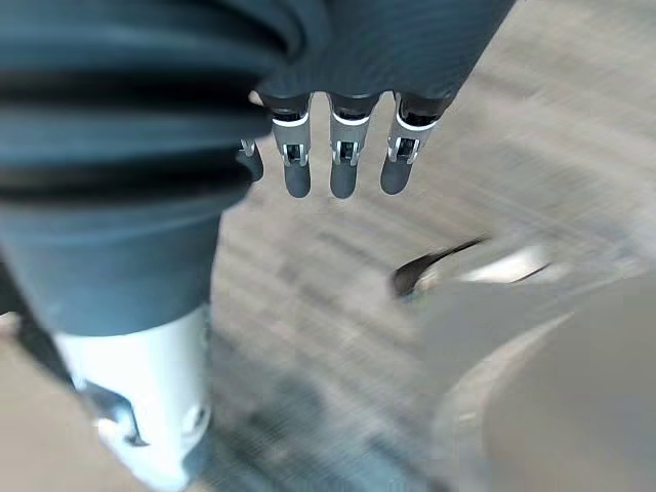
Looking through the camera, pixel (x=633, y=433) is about 0.119 meters away.
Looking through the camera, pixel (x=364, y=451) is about 0.558 meters away.
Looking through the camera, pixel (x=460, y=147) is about 0.533 meters away.
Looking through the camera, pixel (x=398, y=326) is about 0.559 meters away.
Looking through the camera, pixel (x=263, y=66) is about 0.055 meters away.
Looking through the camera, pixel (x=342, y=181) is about 0.176 meters away.
